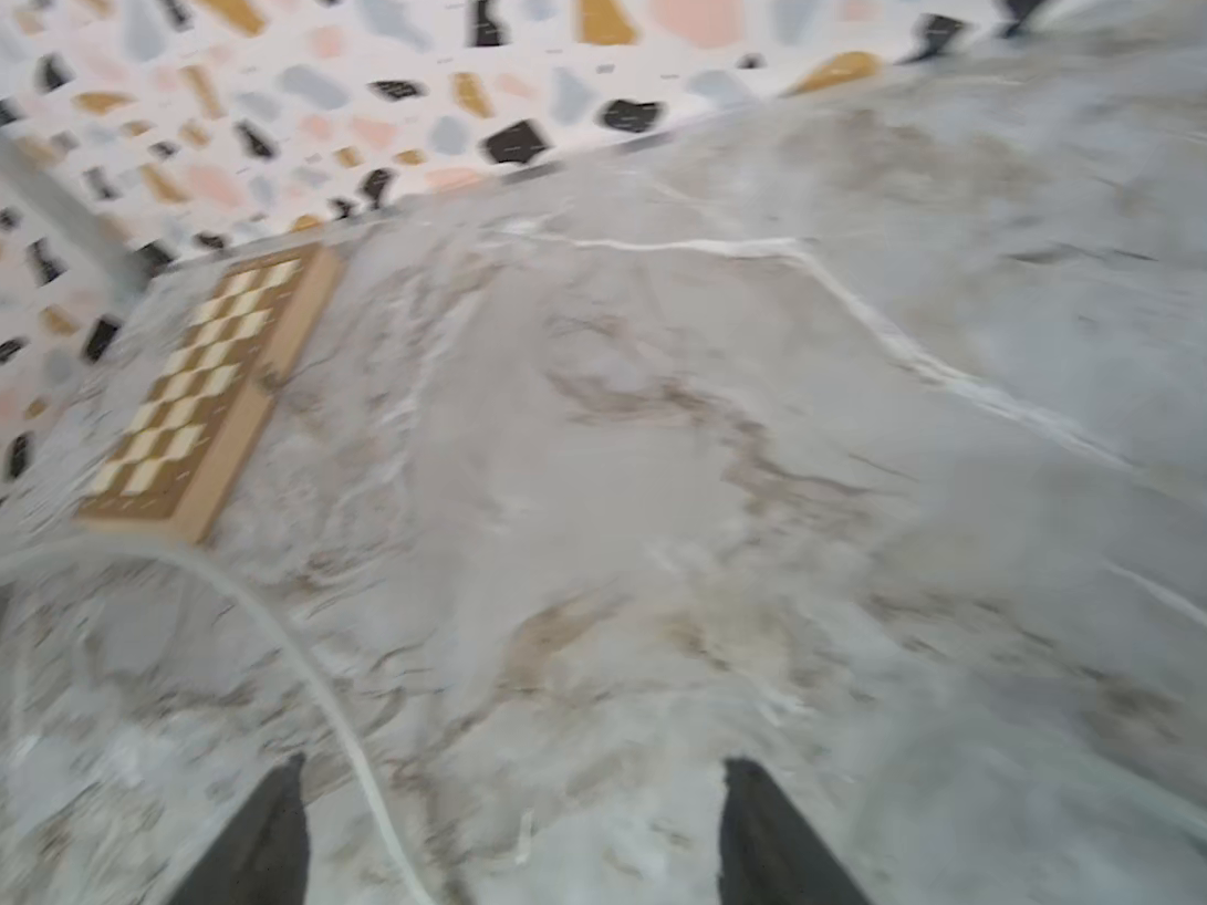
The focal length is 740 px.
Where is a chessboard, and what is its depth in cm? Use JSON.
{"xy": [165, 478], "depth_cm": 50.5}
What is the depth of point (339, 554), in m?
0.423
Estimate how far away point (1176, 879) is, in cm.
19.5
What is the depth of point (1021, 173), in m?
0.346
